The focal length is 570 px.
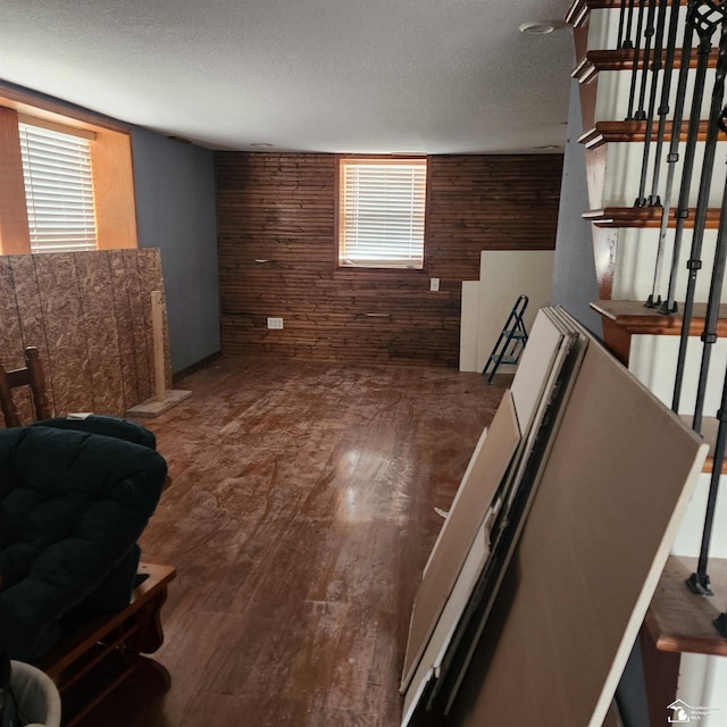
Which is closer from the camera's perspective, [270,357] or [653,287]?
[653,287]

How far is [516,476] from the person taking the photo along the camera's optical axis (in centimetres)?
155

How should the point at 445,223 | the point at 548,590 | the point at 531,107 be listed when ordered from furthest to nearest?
the point at 445,223 → the point at 531,107 → the point at 548,590

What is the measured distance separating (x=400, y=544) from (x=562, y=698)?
6.23 ft

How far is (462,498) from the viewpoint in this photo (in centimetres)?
226

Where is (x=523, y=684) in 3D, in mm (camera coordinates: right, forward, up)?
(313, 1123, -629)

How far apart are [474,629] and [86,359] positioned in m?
3.36

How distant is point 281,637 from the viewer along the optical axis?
6.91ft

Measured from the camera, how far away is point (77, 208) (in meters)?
4.41

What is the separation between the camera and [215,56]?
272 centimetres

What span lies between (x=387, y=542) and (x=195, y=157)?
183 inches

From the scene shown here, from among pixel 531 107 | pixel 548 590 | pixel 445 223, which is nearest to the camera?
pixel 548 590

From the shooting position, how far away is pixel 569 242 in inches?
85.3

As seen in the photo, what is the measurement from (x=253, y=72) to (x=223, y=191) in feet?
11.6

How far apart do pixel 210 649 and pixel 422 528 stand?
3.99 feet

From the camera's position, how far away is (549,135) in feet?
15.6

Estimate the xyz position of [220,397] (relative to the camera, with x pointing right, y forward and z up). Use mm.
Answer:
(-1286, 5164, -302)

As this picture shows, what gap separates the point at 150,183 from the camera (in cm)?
499

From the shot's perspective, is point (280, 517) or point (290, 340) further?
point (290, 340)

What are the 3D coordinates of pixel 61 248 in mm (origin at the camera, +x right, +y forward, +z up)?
(-2214, 4203, 846)

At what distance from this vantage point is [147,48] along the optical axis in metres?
2.62

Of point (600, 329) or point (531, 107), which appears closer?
point (600, 329)

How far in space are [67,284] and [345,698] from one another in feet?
10.2
